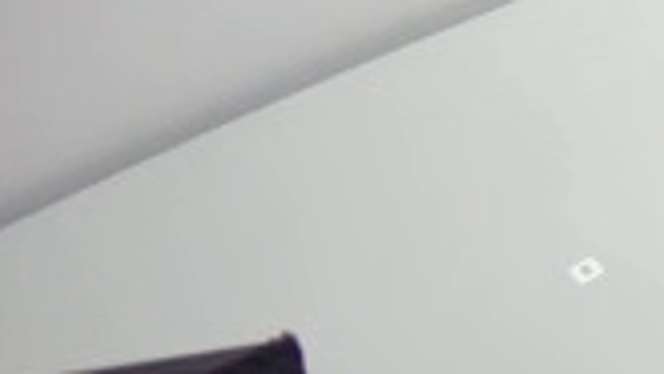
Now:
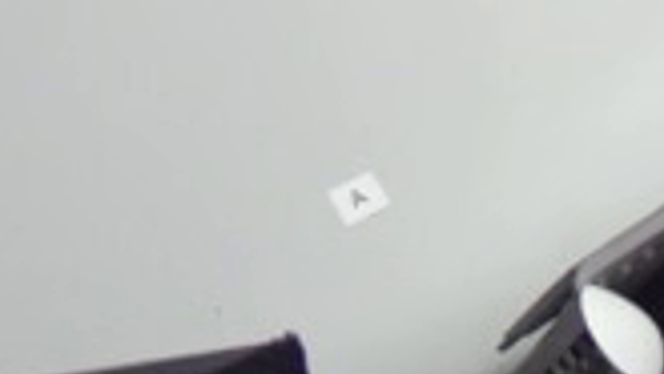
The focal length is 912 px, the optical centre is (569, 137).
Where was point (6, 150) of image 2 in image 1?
out of view
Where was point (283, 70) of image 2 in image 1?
out of view
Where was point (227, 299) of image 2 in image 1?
out of view
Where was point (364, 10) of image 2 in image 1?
out of view
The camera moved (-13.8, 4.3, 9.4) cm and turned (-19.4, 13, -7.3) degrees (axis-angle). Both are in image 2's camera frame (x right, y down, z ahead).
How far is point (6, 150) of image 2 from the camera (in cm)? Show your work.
Same point in image 1: out of view, so can't triangulate
Depth by eye ≈ 29.7 cm
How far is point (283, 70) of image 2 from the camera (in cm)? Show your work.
Same point in image 1: out of view, so can't triangulate
Depth by eye ≈ 34.1 cm
